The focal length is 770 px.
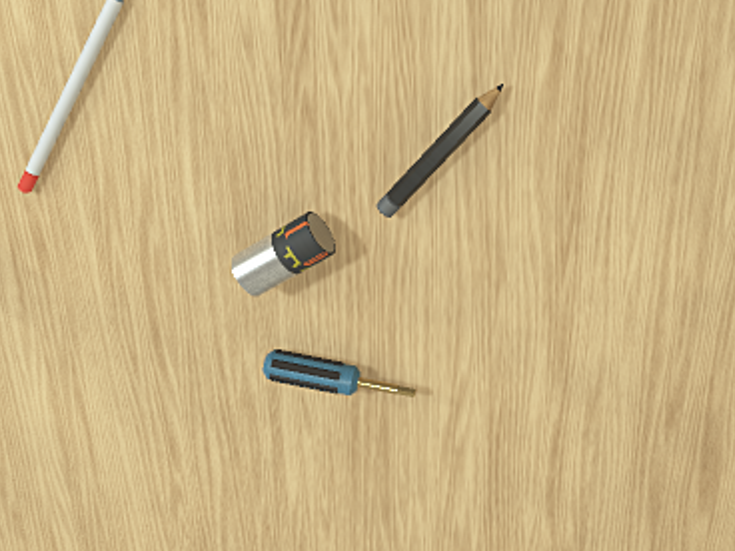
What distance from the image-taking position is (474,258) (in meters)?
0.413

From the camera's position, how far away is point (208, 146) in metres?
0.418

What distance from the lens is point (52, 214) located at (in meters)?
0.450

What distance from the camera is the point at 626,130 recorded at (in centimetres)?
37.4

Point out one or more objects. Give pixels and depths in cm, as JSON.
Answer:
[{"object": "screwdriver", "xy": [322, 374], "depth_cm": 43.7}, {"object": "pencil", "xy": [438, 152], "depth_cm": 38.5}, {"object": "battery", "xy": [284, 254], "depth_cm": 40.4}, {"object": "pen", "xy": [72, 88], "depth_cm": 41.2}]

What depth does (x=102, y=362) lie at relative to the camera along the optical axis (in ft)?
1.581

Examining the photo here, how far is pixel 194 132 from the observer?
1.366 ft

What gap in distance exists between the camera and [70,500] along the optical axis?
528mm

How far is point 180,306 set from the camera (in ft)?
1.501
